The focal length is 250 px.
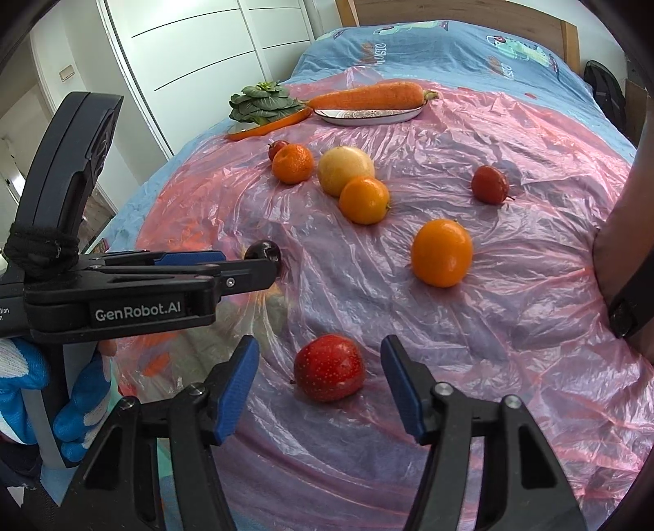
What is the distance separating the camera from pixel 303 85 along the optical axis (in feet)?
1.54

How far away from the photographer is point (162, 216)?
267 millimetres

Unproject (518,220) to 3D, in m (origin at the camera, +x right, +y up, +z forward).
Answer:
(0.150, 0.041, 0.144)

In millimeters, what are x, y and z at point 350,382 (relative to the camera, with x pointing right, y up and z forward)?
(14, -50, 108)

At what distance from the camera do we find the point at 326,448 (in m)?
0.10

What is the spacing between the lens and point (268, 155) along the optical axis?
0.28 m

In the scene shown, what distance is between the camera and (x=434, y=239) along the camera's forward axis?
0.13 metres

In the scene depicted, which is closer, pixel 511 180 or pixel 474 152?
pixel 511 180

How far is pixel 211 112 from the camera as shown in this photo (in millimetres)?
892

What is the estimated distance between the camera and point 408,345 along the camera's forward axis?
125 mm

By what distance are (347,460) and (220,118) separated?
1272 millimetres

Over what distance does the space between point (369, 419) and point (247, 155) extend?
32.6 centimetres

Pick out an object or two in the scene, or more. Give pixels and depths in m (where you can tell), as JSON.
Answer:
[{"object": "red apple", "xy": [329, 368], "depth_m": 0.108}, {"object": "wardrobe", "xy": [204, 49]}]

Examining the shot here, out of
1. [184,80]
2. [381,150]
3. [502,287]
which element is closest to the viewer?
[502,287]

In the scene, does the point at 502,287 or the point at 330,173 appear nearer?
the point at 502,287

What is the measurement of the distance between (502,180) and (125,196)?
5.391 feet

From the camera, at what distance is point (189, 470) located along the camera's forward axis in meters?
0.04

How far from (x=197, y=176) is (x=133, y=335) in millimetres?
299
